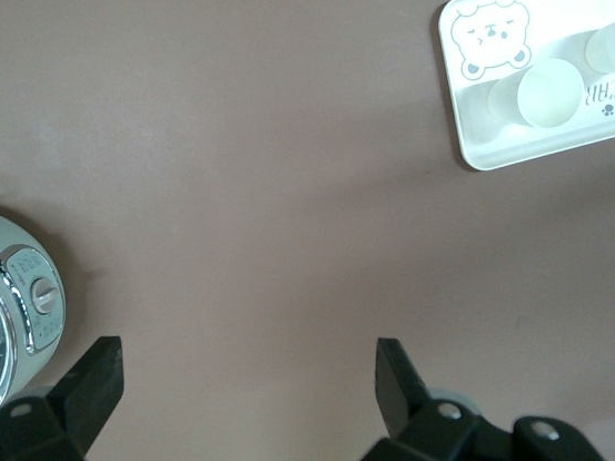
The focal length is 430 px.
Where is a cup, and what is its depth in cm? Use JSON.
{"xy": [543, 94], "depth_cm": 48.1}
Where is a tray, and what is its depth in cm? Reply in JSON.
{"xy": [545, 16], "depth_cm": 54.3}
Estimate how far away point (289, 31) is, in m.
0.533
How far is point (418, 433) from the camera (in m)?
0.100
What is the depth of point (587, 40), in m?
0.551
